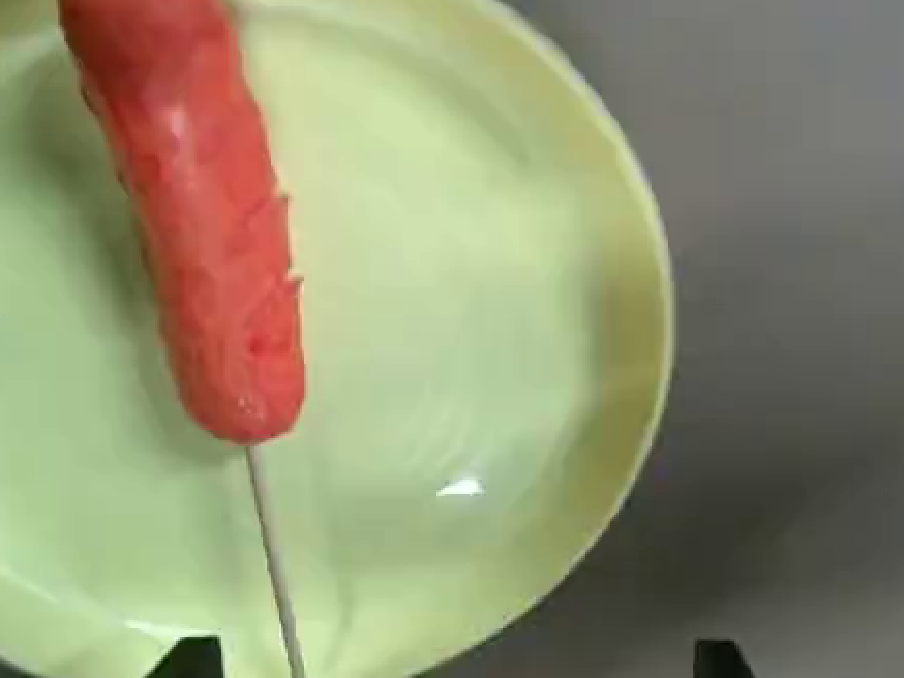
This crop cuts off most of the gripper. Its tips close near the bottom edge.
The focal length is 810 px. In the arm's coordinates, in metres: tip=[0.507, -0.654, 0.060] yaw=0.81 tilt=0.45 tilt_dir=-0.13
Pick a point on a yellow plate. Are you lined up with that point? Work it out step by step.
Yellow plate: at (462, 298)
Spot straight below the gripper: (416, 495)
Error right in the picture: about 0.014 m
Error up in the picture: about 0.051 m
Picture right, in the arm's axes = (cos(yaw), sin(yaw)) = (cos(0.81), sin(0.81)) = (0.689, 0.724)
Picture up, in the arm's axes = (-sin(yaw), cos(yaw)) = (-0.724, 0.689)
Move = error right * picture right + error up * picture up = 0.014 * (0.689, 0.724) + 0.051 * (-0.724, 0.689) = (-0.027, 0.045) m
New position = tip + move = (0.507, -0.654) + (-0.027, 0.045) = (0.480, -0.609) m
Length of the move = sqrt((-0.027)^2 + 0.045^2) = 0.052 m
Lined up (within 0.02 m)? 0.052 >= 0.02, so no
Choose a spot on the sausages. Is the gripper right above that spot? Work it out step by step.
Sausages: at (195, 197)
Spot straight below the gripper: (416, 495)
Error right in the picture: about -0.038 m
Error up in the picture: about 0.083 m
Picture right, in the arm's axes = (cos(yaw), sin(yaw)) = (cos(0.81), sin(0.81)) = (0.689, 0.724)
Picture up, in the arm's axes = (-sin(yaw), cos(yaw)) = (-0.724, 0.689)
Move = error right * picture right + error up * picture up = -0.038 * (0.689, 0.724) + 0.083 * (-0.724, 0.689) = (-0.086, 0.030) m
New position = tip + move = (0.507, -0.654) + (-0.086, 0.030) = (0.421, -0.624) m
Length of the move = sqrt((-0.086)^2 + 0.030^2) = 0.091 m
Lined up (within 0.02 m)? 0.091 >= 0.02, so no
